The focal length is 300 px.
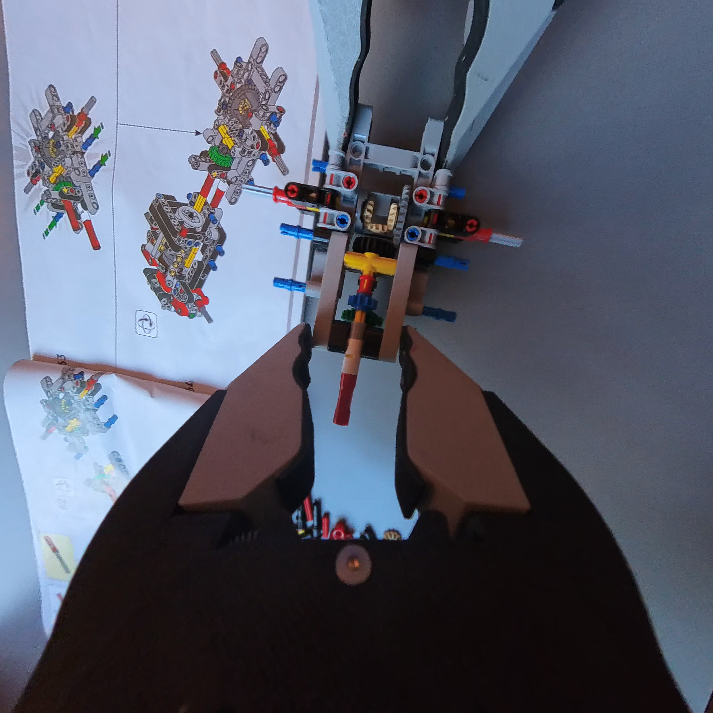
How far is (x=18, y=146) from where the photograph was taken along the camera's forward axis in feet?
0.605

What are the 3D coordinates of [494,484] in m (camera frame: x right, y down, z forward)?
(0.031, 0.028, 0.066)

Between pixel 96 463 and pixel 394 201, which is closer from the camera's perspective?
pixel 394 201

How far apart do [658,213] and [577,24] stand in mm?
98

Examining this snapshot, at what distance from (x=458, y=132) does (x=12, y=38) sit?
26.2cm

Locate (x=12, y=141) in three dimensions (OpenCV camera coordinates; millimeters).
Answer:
(-211, -132, 184)

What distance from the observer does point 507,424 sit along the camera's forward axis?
8.1 centimetres

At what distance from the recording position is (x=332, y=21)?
103 millimetres

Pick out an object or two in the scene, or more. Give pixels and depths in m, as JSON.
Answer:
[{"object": "toy-brick model", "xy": [380, 231], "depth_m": 0.140}, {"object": "red axle", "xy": [343, 397], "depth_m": 0.138}, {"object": "open instruction booklet", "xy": [162, 270], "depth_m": 0.186}, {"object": "grey tabletop", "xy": [578, 347], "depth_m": 0.168}, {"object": "blue pins", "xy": [295, 231], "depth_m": 0.139}]

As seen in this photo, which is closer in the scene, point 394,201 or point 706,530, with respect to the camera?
point 394,201

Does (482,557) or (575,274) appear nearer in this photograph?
(482,557)

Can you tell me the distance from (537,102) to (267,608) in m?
0.221

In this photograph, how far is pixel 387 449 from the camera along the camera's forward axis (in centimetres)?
19.4

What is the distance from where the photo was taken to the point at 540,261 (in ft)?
0.533

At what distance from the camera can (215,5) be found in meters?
0.157

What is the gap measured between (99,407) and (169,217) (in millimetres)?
135

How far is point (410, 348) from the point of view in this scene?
0.378 ft

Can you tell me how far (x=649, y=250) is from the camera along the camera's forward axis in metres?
0.155
